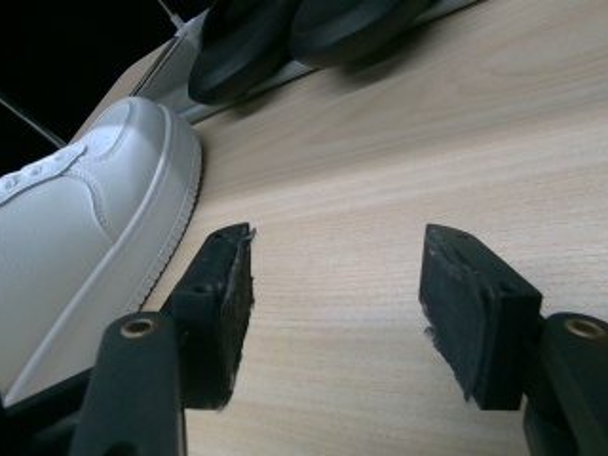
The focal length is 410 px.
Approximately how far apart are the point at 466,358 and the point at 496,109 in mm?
117

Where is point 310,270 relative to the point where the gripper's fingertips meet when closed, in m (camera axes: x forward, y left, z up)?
(0.055, 0.005, -0.009)

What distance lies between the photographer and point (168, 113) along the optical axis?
0.28 metres

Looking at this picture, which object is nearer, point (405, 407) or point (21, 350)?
point (405, 407)

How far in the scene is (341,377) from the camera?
0.13m

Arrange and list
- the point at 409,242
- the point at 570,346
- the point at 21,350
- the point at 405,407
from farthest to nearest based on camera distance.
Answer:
the point at 21,350
the point at 409,242
the point at 405,407
the point at 570,346

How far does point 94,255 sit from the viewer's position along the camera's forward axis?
0.20 m

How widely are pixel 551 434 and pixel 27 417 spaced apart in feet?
0.26

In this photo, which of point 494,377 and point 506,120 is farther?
point 506,120

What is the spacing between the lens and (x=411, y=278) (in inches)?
5.44

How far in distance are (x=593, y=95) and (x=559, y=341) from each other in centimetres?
11.3

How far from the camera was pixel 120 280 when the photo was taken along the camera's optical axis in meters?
0.21

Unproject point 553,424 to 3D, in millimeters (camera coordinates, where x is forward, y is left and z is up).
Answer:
(64, -39, -31)

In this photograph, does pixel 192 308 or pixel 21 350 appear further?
pixel 21 350

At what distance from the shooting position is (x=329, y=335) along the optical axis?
0.470 ft

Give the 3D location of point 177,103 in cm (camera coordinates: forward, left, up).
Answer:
(37.9, 11.7, 11.5)

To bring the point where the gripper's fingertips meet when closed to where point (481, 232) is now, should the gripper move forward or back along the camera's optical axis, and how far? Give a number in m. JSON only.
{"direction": "forward", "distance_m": 0.021}

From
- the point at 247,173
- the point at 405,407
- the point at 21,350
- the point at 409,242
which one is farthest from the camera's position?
the point at 247,173

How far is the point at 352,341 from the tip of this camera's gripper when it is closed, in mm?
39

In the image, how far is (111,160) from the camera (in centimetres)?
23.1

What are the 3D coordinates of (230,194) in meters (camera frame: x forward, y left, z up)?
(0.238, 0.042, 0.019)

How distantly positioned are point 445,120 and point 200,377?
0.475 feet

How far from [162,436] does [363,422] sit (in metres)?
0.09

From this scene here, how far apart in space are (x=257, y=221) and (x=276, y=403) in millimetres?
94

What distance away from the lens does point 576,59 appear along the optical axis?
0.15 m

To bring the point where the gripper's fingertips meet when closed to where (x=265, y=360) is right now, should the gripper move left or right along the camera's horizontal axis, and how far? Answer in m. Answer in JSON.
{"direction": "left", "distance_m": 0.023}

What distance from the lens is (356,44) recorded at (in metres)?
0.20
